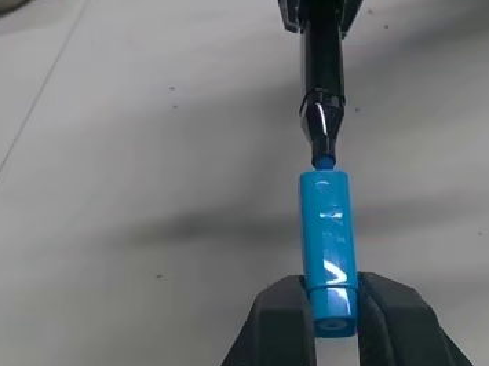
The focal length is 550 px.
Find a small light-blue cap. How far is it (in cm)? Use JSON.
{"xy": [328, 244], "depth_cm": 10.4}
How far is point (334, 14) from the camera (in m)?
0.13
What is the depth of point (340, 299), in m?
0.10
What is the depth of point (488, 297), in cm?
17.0
